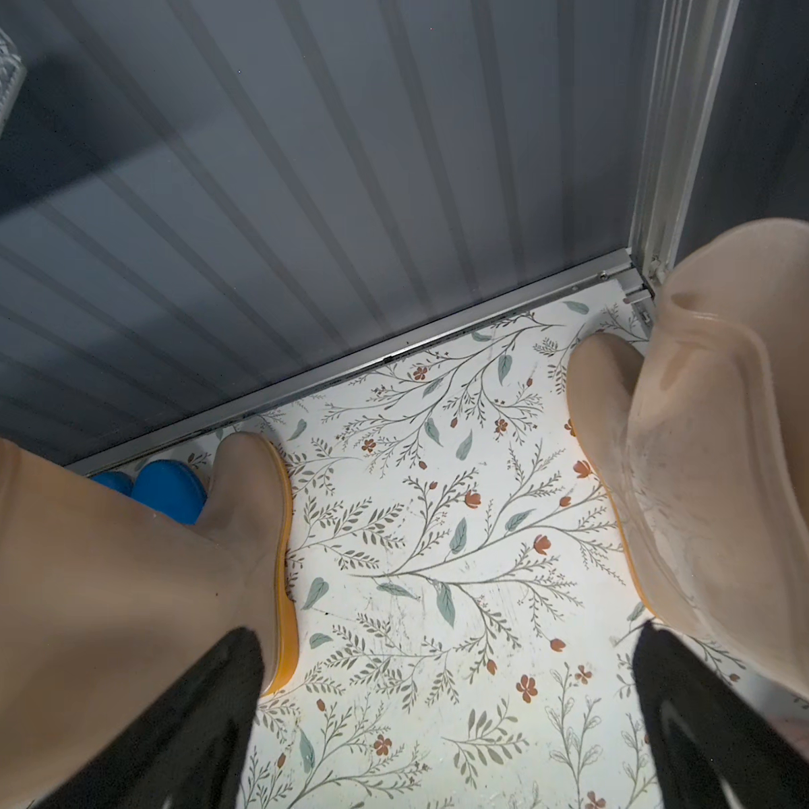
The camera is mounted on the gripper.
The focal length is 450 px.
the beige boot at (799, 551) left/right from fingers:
Right 0.104 m.
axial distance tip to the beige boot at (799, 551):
0.041 m.
